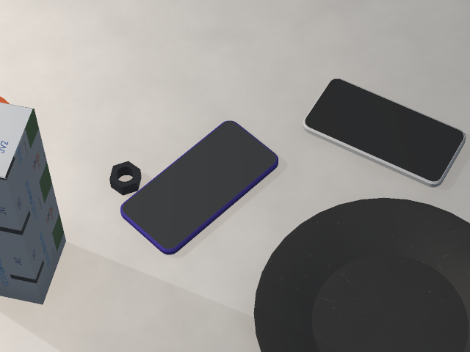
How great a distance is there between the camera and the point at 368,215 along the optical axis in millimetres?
1134

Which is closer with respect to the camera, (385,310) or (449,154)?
(385,310)

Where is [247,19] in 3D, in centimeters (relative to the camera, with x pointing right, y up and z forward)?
(1.3, 15.7, 128.4)

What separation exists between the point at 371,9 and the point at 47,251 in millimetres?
427

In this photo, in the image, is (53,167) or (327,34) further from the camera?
(327,34)

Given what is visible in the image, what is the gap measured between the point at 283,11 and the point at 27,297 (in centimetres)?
40.0

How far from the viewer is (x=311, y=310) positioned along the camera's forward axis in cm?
109.5

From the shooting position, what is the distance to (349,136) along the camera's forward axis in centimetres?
119.2

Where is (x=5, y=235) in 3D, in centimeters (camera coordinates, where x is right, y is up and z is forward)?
(-18.2, -4.7, 101.6)

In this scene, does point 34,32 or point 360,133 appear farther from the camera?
point 34,32

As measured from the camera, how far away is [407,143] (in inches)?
46.71

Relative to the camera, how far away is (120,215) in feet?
3.794

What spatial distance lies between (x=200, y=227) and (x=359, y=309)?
0.160m

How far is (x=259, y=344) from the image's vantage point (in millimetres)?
1062

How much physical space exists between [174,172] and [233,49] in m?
0.161

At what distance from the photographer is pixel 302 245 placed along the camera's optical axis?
1118mm

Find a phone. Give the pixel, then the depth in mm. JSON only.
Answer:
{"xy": [385, 132], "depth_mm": 1194}

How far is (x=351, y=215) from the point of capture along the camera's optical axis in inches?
44.63
